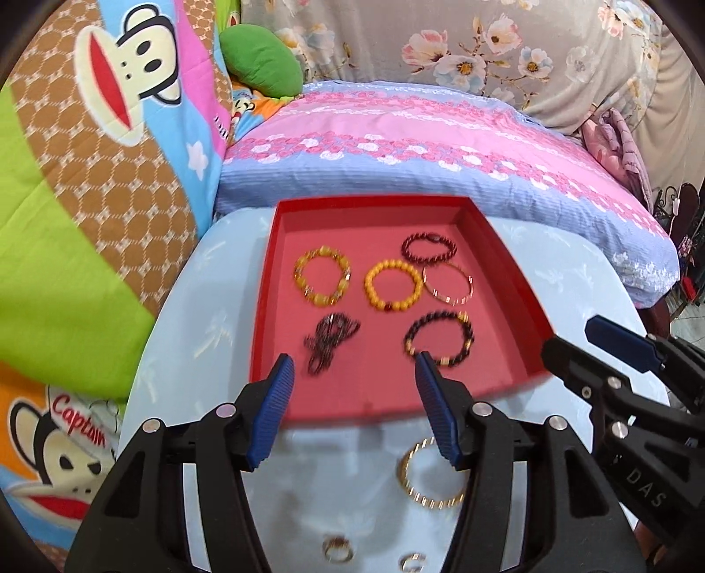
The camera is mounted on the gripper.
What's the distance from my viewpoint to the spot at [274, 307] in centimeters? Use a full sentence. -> The camera's distance to the spot at [274, 307] comes out to 24.9 centimetres.
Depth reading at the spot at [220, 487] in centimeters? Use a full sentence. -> The spot at [220, 487] lies at roughly 4.4 centimetres from the camera.
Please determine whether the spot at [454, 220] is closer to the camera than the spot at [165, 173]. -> No
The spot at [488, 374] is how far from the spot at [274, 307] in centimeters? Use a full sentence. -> The spot at [488, 374] lies at a distance from the spot at [274, 307] of about 20.7 centimetres.
